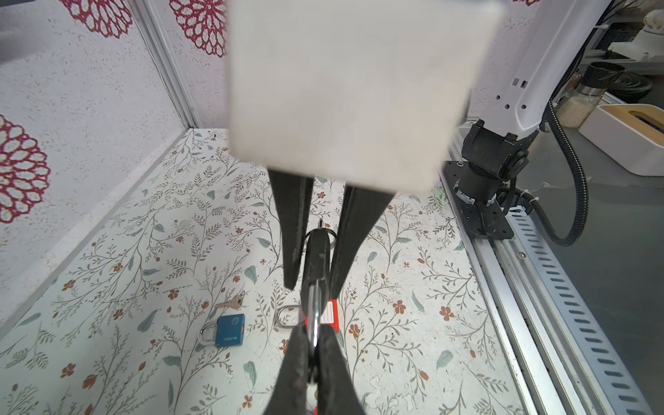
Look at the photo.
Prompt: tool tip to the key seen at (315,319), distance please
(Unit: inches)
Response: About 0.5 inches

